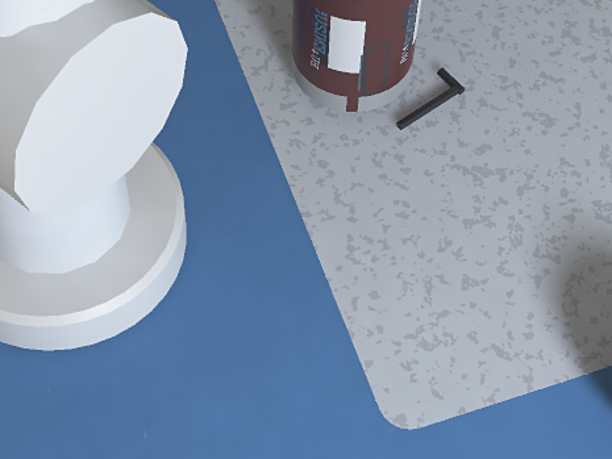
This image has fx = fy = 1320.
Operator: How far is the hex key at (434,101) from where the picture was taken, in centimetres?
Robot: Roughly 81.2 cm
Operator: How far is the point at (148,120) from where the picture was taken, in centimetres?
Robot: Roughly 62.8 cm
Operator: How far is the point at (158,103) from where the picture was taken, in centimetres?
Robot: Roughly 62.6 cm
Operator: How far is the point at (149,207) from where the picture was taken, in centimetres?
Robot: Roughly 73.1 cm
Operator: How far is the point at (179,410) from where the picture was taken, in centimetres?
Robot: Roughly 70.5 cm
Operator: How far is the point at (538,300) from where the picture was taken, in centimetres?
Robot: Roughly 74.5 cm
